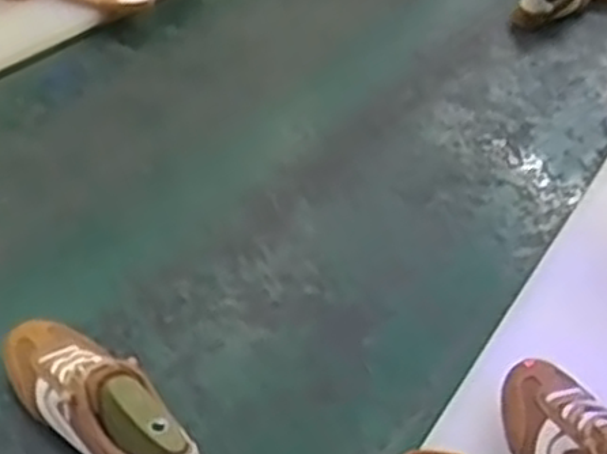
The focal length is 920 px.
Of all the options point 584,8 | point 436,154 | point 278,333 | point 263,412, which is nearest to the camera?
point 263,412

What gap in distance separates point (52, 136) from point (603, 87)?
3.290 feet

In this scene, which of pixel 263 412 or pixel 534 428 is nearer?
pixel 534 428

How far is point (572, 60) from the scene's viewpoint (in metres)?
1.779

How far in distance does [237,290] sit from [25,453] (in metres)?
0.326

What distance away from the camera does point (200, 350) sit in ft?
3.252

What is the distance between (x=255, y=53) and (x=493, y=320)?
0.857 meters

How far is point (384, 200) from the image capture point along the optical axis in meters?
1.256

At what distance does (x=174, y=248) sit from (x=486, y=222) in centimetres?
42.5

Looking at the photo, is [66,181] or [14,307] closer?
[14,307]

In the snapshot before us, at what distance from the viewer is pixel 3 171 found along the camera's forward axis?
1.204m

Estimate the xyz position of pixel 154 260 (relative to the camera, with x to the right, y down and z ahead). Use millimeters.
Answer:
(-180, 41, 1115)

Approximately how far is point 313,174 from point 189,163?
0.170 meters

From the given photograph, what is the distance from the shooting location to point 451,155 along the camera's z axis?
55.97 inches

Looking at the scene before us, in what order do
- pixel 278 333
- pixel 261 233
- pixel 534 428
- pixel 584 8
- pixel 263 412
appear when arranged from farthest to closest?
pixel 584 8 → pixel 261 233 → pixel 278 333 → pixel 263 412 → pixel 534 428

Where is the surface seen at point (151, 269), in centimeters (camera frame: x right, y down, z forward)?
(-18.1, 5.1, 110.1)

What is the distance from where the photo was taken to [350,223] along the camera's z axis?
1.211m

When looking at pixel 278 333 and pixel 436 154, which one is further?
pixel 436 154

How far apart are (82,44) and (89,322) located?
72.5 centimetres

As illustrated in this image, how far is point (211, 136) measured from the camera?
1347 millimetres

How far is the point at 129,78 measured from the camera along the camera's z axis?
59.74 inches

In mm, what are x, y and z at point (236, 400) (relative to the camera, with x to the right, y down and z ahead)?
(-69, 177, 930)

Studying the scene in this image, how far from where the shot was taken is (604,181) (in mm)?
1334
